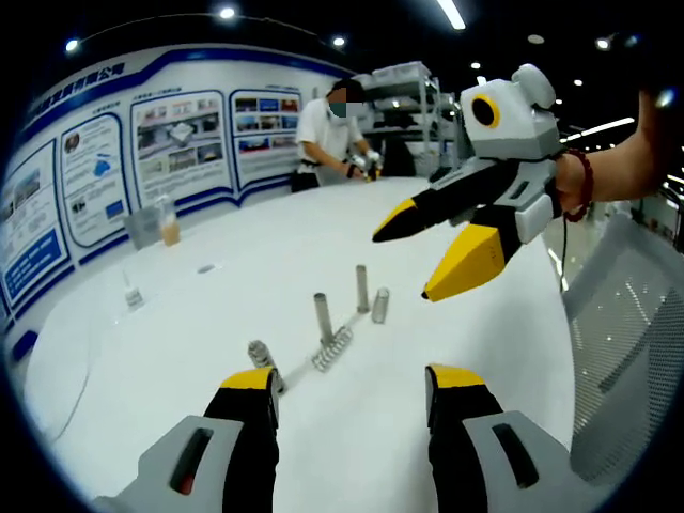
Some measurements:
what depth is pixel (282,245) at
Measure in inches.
I'd estimate 19.2 in.

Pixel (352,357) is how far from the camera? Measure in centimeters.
It's about 20.2 cm away.

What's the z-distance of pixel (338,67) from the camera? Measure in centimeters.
I'd say 250.2 cm.

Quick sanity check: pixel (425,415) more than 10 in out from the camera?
no

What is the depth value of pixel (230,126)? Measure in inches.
Estimated at 68.1 in.

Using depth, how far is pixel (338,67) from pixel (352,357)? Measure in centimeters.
Around 381.1 cm, point to point.

